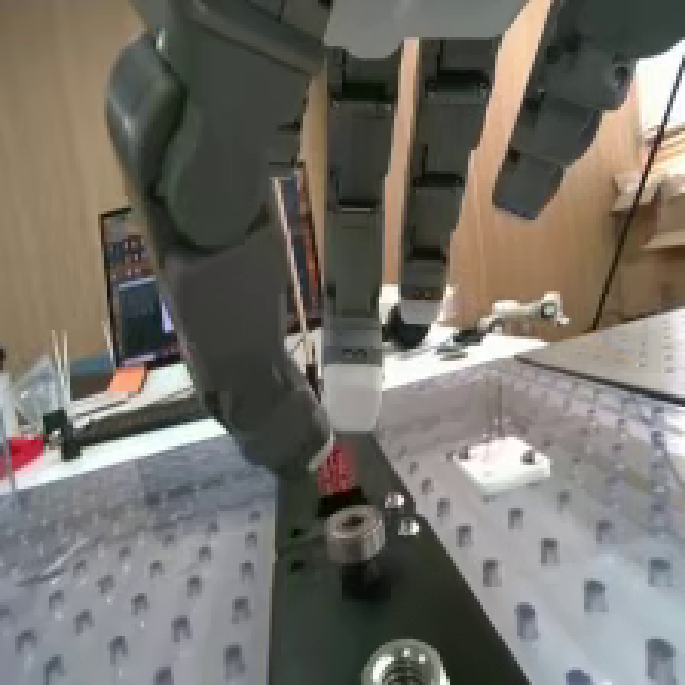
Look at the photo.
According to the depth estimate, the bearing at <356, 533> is 6 in from the camera.
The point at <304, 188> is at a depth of 42 in.
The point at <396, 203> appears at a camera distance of 102 in.
